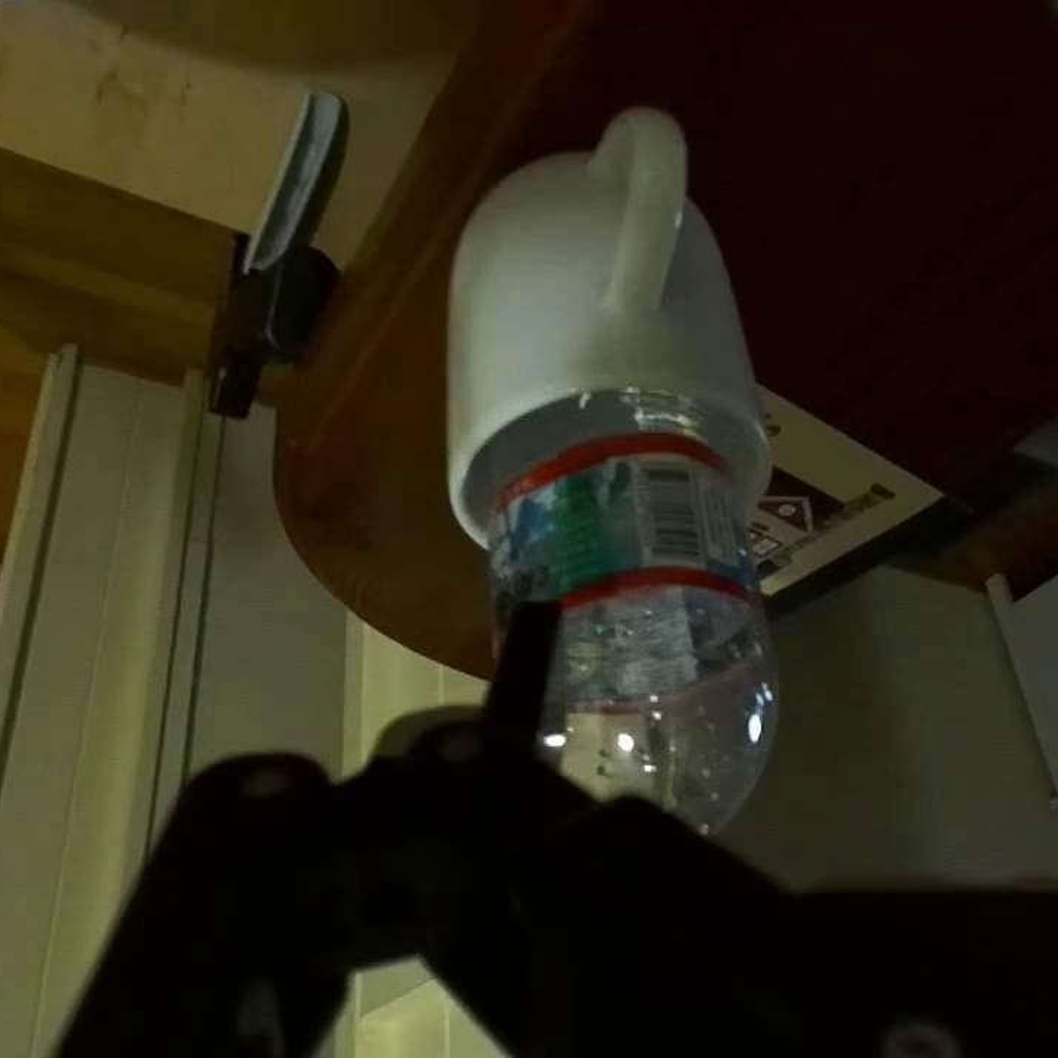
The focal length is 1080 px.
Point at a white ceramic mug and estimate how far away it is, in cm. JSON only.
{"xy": [588, 291], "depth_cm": 25.6}
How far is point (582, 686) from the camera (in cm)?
22.3
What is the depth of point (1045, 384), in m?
0.42
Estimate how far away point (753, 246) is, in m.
0.34
